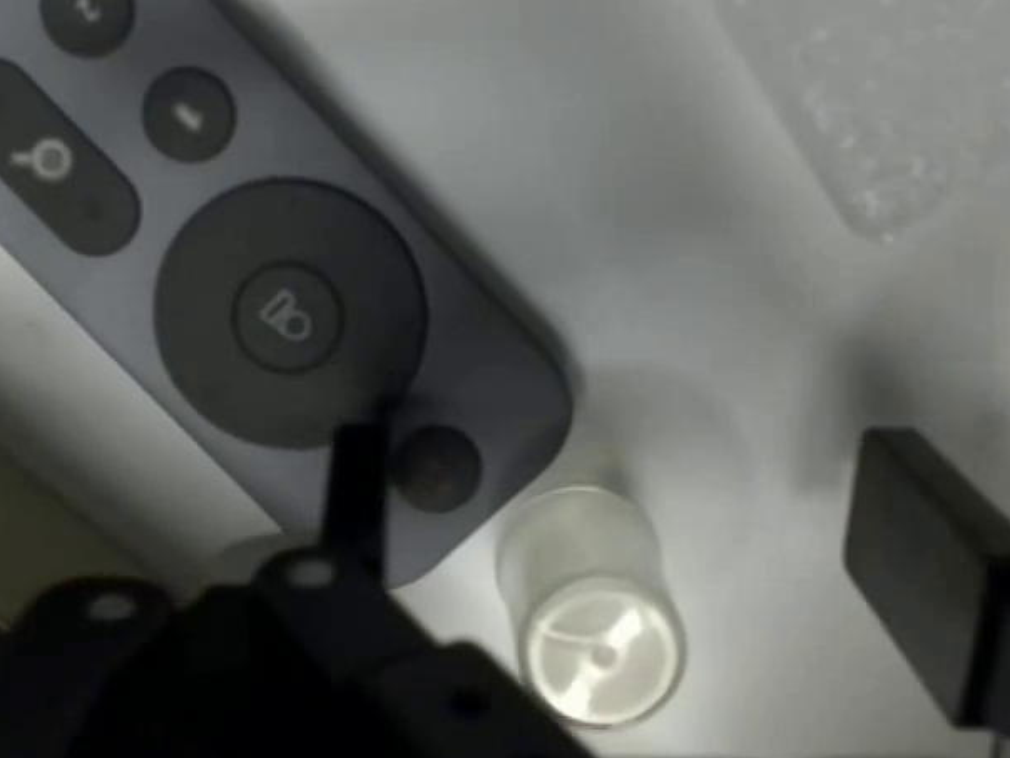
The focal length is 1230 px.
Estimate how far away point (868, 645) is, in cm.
18.7
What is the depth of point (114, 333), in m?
0.176
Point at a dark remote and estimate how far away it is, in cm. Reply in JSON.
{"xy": [67, 82], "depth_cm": 16.9}
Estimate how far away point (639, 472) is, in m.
0.183
